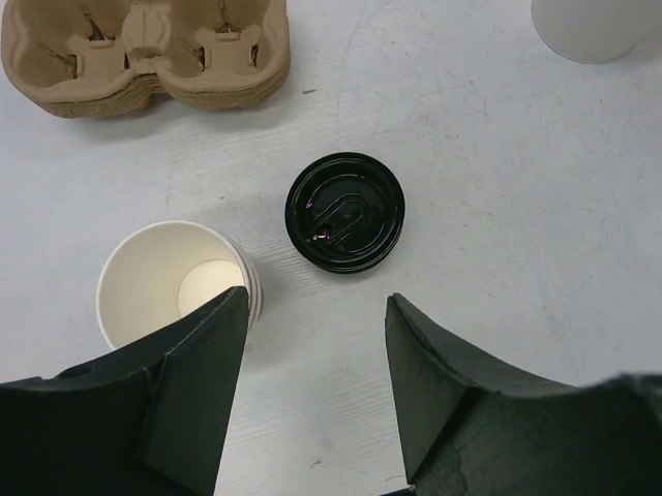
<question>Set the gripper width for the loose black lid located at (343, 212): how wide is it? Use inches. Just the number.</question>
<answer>3.5</answer>
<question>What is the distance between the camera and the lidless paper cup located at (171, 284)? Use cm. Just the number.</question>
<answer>29.7</answer>
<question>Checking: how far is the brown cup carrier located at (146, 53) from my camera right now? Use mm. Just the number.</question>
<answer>304</answer>
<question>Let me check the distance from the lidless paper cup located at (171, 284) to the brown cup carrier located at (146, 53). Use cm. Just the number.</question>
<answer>17.6</answer>
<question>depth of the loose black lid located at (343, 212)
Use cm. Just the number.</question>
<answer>31.4</answer>
